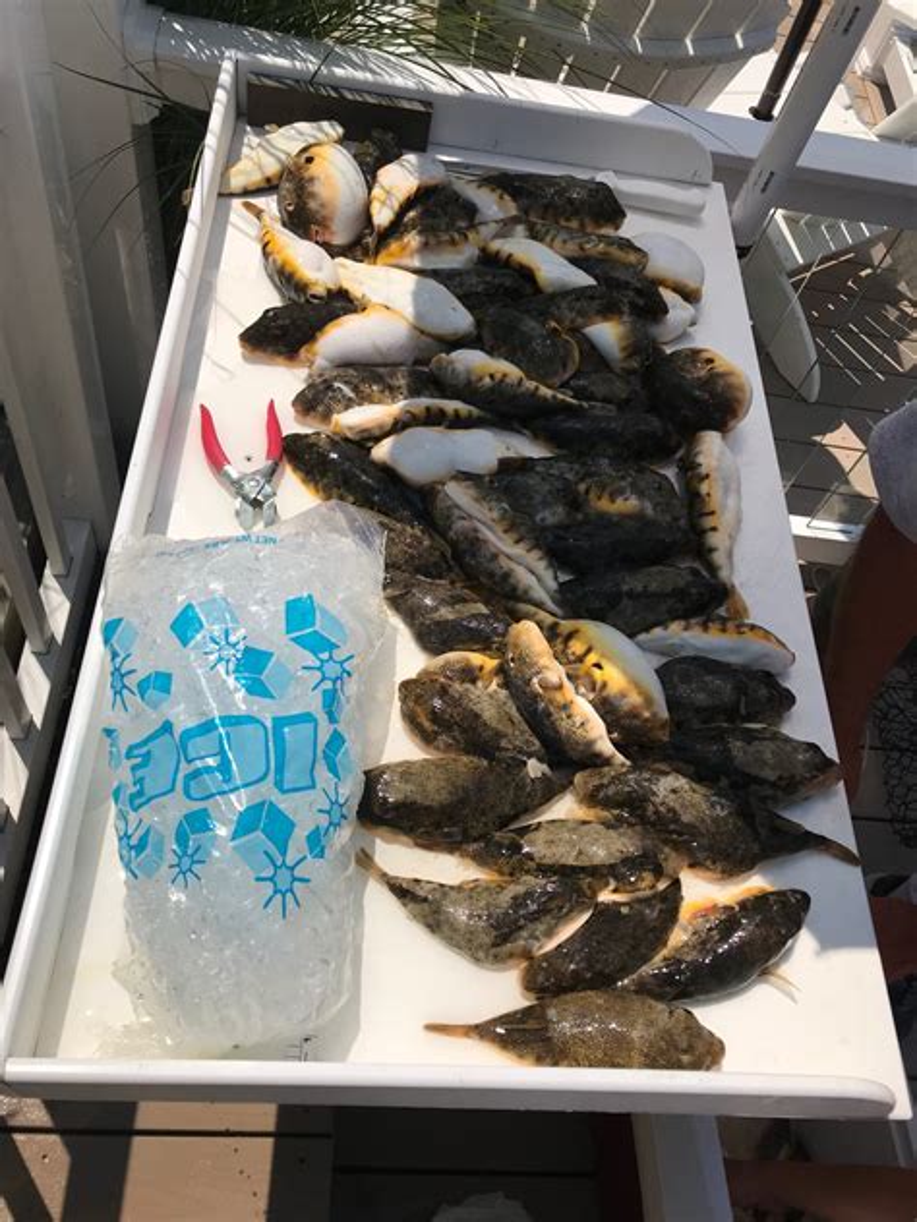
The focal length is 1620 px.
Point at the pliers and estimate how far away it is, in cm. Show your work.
Pixel: (246, 482)
Opposite edges: (202, 403), (266, 524)
Span in pixels = sqrt((266 - 202)^2 + (524 - 403)^2) = 137 px
Real span ≈ 13.3 cm
Depth = focal length * real span / span in pixels = 1620 * 13.3 / 137 = 157.3 cm
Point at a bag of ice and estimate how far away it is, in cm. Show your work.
Pixel: (242, 772)
Opposite edges: (223, 1054), (258, 536)
Span in pixels = sqrt((258 - 223)^2 + (1054 - 536)^2) = 519 px
Real span ≈ 42.4 cm
Depth = focal length * real span / span in pixels = 1620 * 42.4 / 519 = 132.3 cm
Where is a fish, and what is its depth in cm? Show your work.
Pixel: (596, 1033)
Opposite edges: (426, 1025), (724, 1045)
Span in pixels = sqrt((724 - 426)^2 + (1045 - 1025)^2) = 299 px
Real span ≈ 24.4 cm
Depth = focal length * real span / span in pixels = 1620 * 24.4 / 299 = 132.2 cm
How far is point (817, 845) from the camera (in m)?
1.46
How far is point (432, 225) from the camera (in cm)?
180.0
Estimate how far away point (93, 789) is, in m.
1.41
